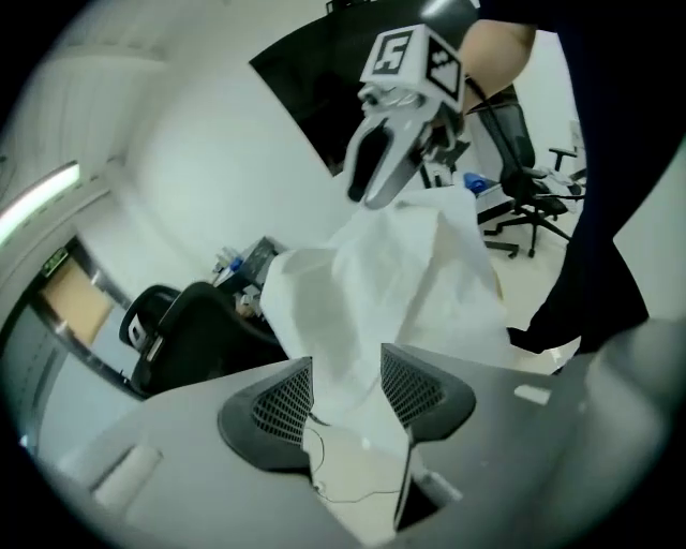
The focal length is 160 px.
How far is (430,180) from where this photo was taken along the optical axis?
841 millimetres

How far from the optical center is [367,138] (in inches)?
6.19

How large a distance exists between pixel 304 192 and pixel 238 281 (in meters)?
0.856

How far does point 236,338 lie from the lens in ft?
1.785

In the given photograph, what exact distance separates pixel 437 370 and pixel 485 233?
5.448ft

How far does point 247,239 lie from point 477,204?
2186 mm

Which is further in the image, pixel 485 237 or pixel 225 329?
pixel 485 237

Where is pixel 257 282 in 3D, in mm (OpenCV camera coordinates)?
(-677, 101, 1158)

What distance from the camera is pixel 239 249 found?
1.518 m

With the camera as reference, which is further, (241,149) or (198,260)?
(198,260)

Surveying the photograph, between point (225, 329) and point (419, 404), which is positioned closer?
point (419, 404)

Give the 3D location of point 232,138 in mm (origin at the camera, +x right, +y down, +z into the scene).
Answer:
(-840, -969, 853)

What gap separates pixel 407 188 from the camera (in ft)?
3.674

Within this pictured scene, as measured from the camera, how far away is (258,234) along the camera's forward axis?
4.603 ft

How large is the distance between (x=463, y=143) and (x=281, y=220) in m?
1.384

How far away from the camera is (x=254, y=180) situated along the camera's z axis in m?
1.081

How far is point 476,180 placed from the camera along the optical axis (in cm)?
66.0
